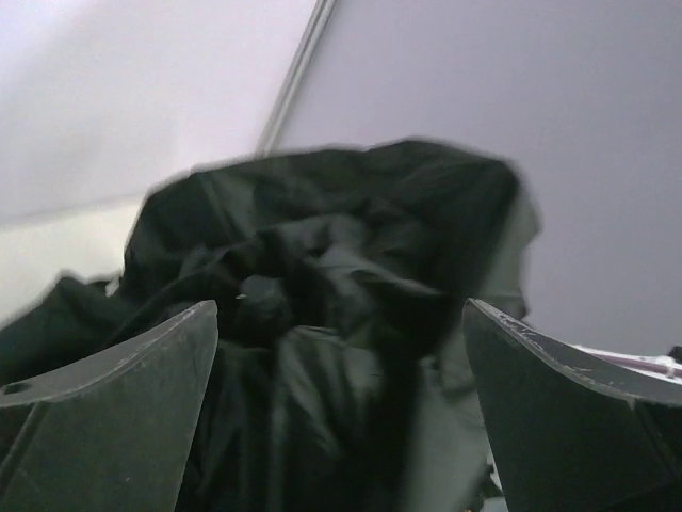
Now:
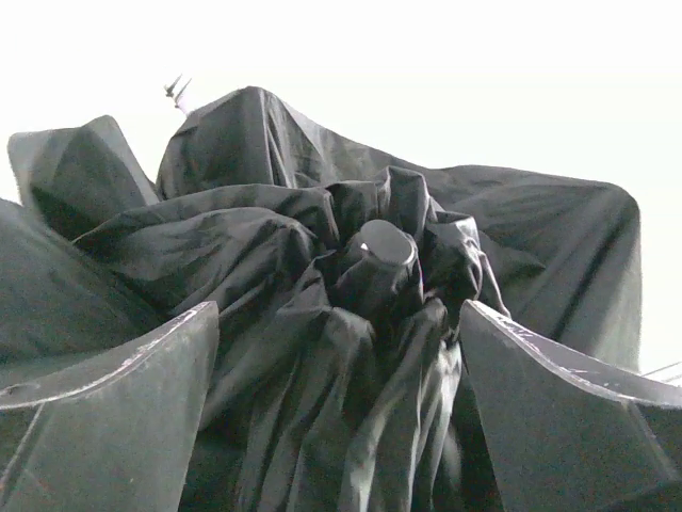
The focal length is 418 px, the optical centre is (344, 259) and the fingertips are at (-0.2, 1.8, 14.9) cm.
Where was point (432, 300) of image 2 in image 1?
[295, 322]
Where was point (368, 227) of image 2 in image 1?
[246, 282]
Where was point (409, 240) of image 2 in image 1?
[275, 283]
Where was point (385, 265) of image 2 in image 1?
[259, 305]
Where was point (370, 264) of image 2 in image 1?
[249, 306]
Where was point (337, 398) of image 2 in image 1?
[238, 402]
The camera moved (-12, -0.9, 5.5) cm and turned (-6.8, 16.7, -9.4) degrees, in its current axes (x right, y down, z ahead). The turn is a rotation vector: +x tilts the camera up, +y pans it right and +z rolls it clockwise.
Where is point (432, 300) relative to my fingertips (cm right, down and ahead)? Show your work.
Match in image 1: (295, 322)
Lens distortion: small
Corrected for the turn = (295, 322) rotated by (6.8, -16.7, 9.4) degrees = (158, 255)
Disparity in x = 158 - 432 = -274 px
Pixels from centre = 158 - 344 = -186 px
Depth = (focal length × move right - pixels from centre × move ahead) / disparity = (418 × (-12) - (-186) × 5.5) / (-274) = (-5016 - (-1023)) / (-274) = -3993 / (-274) = 14.6 cm
Right of the camera = (x - centre x) × depth / focal length = (432 - 344) × 14.6 / 418 = 3.1 cm
Down from the camera = (y - centre y) × depth / focal length = (300 - 259) × 14.6 / 418 = 1.4 cm
From the fingertips = (right, down, depth) - fingertips = (3.1, 1.4, 14.6) - (-0.2, 1.8, 14.9) = (3.3, -0.4, -0.3) cm
Between the fingers? maybe
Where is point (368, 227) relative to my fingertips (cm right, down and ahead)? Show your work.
Match in image 1: (246, 282)
Lens distortion: small
Corrected for the turn = (246, 282) rotated by (6.8, -16.7, 9.4) degrees = (105, 203)
Disparity in x = 105 - 368 = -263 px
Pixels from centre = 105 - 344 = -239 px
Depth = (focal length × move right - pixels from centre × move ahead) / disparity = (418 × (-12) - (-239) × 5.5) / (-263) = (-5016 - (-1314.5)) / (-263) = -3701.5 / (-263) = 14.1 cm
Right of the camera = (x - centre x) × depth / focal length = (368 - 344) × 14.1 / 418 = 0.8 cm
Down from the camera = (y - centre y) × depth / focal length = (227 - 259) × 14.1 / 418 = -1.1 cm
From the fingertips = (right, down, depth) - fingertips = (0.8, -1.1, 14.1) - (-0.2, 1.8, 14.9) = (1.0, -2.9, -0.8) cm
Between the fingers? no
